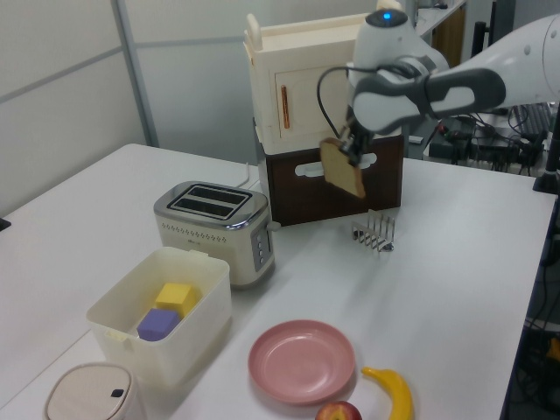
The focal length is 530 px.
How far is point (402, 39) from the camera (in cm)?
86.5
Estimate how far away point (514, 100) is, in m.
0.710
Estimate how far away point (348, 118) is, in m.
1.046
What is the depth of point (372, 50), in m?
0.890
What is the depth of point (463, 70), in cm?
72.4
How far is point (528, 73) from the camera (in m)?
0.679
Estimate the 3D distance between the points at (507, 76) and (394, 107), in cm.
17.1
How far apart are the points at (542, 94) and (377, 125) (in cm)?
24.6
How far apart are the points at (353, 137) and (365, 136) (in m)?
0.025
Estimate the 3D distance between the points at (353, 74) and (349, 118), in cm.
10.2
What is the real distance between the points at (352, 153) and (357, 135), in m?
0.042
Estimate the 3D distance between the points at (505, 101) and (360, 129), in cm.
35.7
